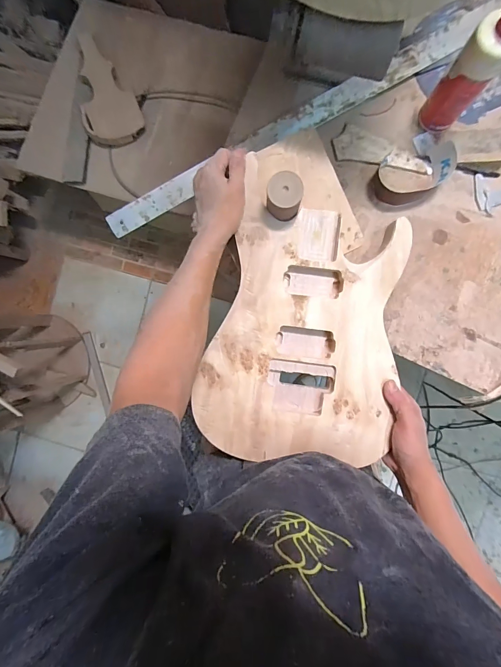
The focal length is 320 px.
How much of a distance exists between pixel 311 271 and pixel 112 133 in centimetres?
88.4

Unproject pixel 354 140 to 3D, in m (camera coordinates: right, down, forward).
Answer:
(0.194, -0.361, 0.605)

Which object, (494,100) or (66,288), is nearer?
(494,100)

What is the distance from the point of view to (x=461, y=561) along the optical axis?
385mm

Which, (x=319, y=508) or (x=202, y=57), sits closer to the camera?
(x=319, y=508)

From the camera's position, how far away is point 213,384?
1.556 feet

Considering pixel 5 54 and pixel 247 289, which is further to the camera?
pixel 5 54

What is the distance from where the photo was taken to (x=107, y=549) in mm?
178

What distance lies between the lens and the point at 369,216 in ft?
2.027

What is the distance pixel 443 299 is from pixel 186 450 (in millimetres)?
550

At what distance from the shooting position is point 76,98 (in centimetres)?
97.0

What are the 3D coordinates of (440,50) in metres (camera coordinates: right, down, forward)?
(0.341, -0.510, 0.582)

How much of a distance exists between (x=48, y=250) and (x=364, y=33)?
1449 mm

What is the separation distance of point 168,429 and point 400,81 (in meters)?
0.717

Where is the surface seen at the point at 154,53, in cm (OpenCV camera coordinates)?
(-30.1, -87.6, 101.0)

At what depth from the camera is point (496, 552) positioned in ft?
4.300

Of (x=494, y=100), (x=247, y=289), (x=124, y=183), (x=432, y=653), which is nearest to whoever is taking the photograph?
(x=432, y=653)

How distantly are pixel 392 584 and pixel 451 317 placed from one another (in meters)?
0.533

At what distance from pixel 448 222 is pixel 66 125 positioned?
3.535ft

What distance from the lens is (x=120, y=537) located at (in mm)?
186

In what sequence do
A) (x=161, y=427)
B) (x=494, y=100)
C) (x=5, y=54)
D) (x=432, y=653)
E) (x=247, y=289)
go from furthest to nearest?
(x=5, y=54) → (x=494, y=100) → (x=247, y=289) → (x=161, y=427) → (x=432, y=653)

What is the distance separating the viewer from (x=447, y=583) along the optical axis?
23.5 centimetres

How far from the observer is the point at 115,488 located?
8.41 inches
